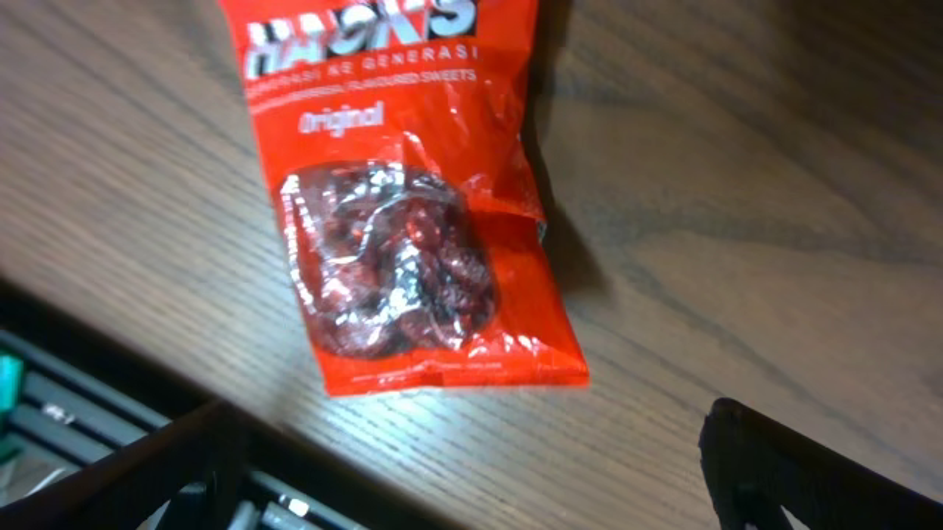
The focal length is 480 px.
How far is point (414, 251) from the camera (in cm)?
16.0
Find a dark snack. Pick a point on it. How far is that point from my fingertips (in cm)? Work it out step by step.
Where the fingertips would meet: at (465, 438), depth ≈ 9.5 cm
Dark snack: at (398, 280), depth ≈ 16.3 cm
Forward = object depth - fingertip depth = 16.3 - 9.5 = 6.8 cm
Right of the fingertips ≈ -2.3 cm
Down from the fingertips ≈ -2.9 cm
Distance = √(forward² + right² + down²) = √(6.8² + (-2.3)² + (-2.9)²) = 7.7 cm
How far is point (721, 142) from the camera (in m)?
0.165
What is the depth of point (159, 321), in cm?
22.1
